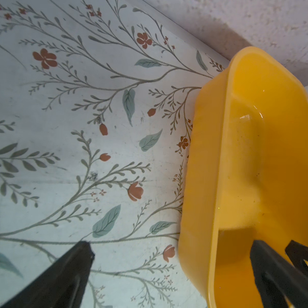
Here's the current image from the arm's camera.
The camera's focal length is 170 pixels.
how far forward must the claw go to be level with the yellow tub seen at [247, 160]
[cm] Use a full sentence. For the fingertips to be even with the yellow tub seen at [247, 160], the arm must advance 14.8 cm.
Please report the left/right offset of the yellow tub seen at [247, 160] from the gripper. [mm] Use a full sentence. The TCP must translate sideways to align with the yellow tub seen at [247, 160], by 101 mm right.
